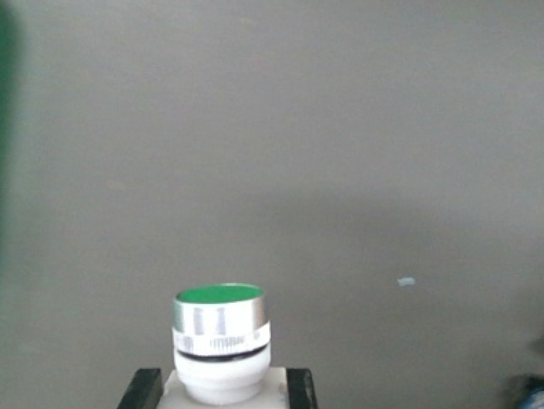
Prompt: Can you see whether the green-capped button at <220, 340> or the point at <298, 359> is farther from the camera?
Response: point at <298, 359>

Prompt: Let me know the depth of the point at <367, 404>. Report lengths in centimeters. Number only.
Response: 44.4

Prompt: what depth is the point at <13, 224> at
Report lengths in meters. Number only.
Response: 0.403

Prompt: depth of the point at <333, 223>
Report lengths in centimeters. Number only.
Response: 40.7

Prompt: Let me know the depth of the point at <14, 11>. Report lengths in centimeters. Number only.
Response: 36.7

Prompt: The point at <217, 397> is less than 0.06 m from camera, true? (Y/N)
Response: N

